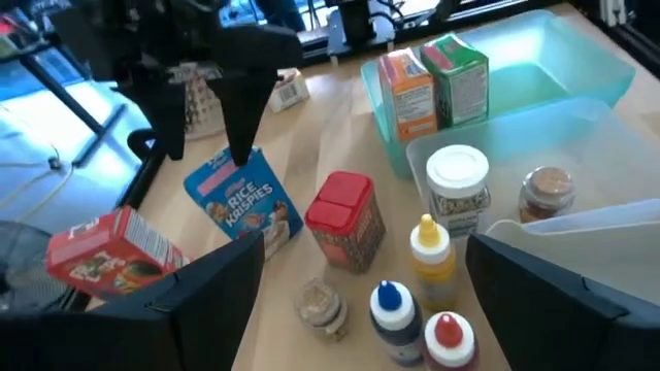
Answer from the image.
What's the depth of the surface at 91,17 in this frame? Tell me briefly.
20.2 centimeters or so.
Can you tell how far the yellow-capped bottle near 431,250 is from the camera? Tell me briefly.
23.1 centimeters from the camera.
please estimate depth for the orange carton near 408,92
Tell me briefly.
Somewhere near 32.0 centimeters.
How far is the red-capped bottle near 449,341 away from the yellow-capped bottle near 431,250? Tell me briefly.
~6.2 centimeters
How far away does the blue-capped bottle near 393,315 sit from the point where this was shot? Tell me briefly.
About 20.9 centimeters from the camera.
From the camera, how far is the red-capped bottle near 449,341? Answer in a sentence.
Its depth is about 18.7 centimeters.
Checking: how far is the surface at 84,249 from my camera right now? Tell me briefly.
Approximately 29.2 centimeters.
